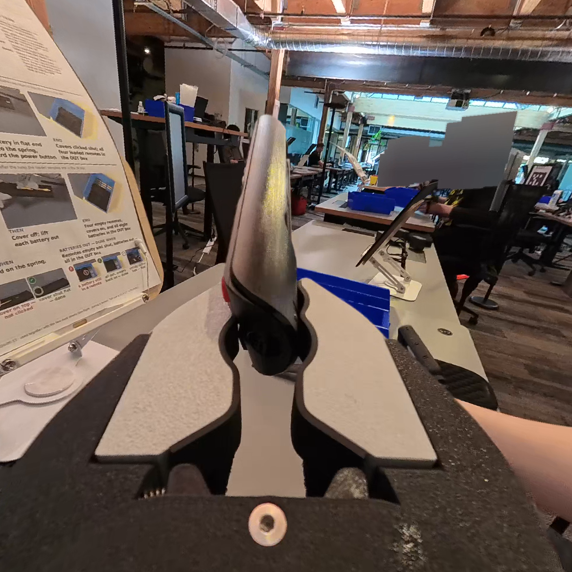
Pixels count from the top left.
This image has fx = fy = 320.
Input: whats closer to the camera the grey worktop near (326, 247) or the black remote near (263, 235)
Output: Going with the black remote.
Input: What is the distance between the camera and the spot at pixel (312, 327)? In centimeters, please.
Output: Its depth is about 9.9 cm.
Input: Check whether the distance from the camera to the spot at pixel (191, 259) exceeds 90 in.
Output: Yes.
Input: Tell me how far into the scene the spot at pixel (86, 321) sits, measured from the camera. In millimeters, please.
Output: 385 mm or so.
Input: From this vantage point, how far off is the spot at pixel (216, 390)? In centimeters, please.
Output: Somewhere near 7.5 cm.
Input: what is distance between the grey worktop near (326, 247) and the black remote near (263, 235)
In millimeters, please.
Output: approx 1459 mm
